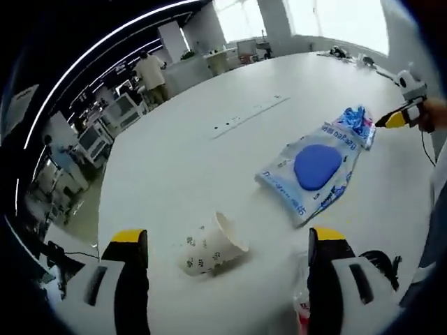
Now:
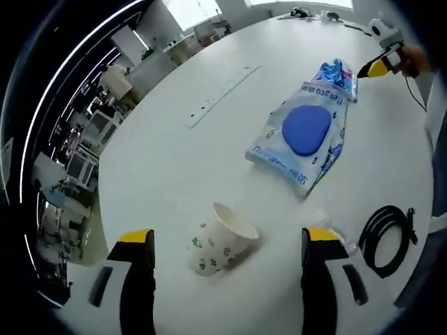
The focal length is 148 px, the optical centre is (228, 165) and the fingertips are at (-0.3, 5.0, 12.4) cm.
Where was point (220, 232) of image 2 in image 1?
[217, 237]
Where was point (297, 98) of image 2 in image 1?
[314, 136]
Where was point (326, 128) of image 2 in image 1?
[334, 169]
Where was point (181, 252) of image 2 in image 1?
[173, 248]
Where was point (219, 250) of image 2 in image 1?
[210, 253]
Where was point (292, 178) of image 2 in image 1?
[292, 207]
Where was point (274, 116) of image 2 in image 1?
[290, 148]
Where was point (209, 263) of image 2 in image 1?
[196, 263]
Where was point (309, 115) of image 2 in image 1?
[321, 154]
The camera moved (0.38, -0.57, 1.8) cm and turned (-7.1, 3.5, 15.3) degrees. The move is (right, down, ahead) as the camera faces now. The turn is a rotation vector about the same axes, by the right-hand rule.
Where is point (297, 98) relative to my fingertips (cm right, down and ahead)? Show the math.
In image 1: (314, 136)
Lens distortion: too large to triangulate
Depth by eye: about 23.6 cm
Right of the camera: about 13.2 cm
Down from the camera: about -12.8 cm
From the fingertips = (right, down, depth) - fingertips = (13.2, -12.8, 23.6) - (-0.3, 5.0, 12.4) = (13.5, -17.8, 11.2) cm
Would the fingertips close on that exact spot? no
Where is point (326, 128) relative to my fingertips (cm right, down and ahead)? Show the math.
In image 1: (334, 169)
Lens distortion: too large to triangulate
Depth by eye: about 19.3 cm
Right of the camera: about 15.7 cm
Down from the camera: about -5.9 cm
From the fingertips = (right, down, depth) - fingertips = (15.7, -5.9, 19.3) - (-0.3, 5.0, 12.4) = (16.0, -10.9, 6.9) cm
Would the fingertips close on that exact spot? no
